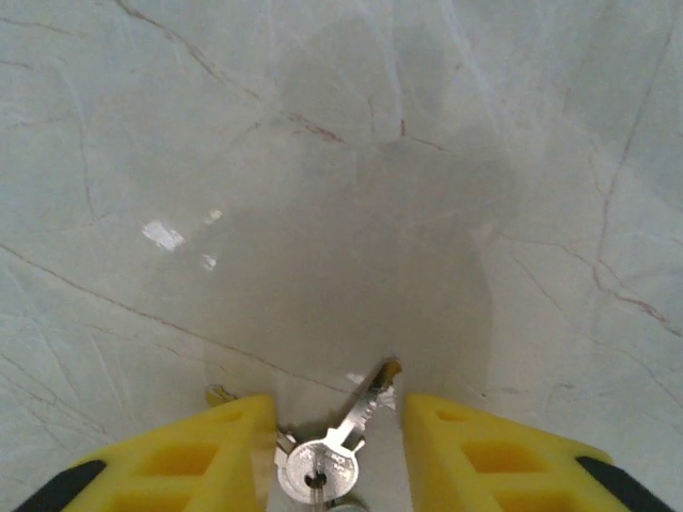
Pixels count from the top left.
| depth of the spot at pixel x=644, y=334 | 3.4in |
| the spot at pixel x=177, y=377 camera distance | 3.6in |
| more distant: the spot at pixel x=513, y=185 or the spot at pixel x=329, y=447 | the spot at pixel x=329, y=447 |
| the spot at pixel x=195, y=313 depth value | 3.4in |
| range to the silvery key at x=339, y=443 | 3.7in |
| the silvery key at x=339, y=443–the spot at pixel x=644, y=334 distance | 2.7in |
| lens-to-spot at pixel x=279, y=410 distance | 3.7in |
